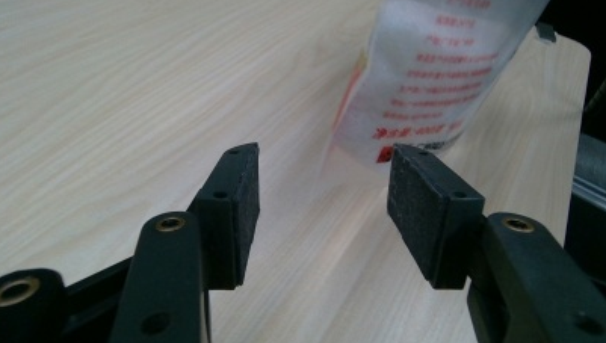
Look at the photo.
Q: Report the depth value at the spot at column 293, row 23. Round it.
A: Close to 37 centimeters.
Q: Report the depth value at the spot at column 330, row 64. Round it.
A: Close to 33 centimeters.
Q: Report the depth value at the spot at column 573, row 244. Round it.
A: Close to 32 centimeters.
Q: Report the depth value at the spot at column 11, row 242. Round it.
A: Close to 18 centimeters.
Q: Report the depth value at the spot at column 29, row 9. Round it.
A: Close to 32 centimeters.
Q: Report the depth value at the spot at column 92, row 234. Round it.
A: Close to 19 centimeters.
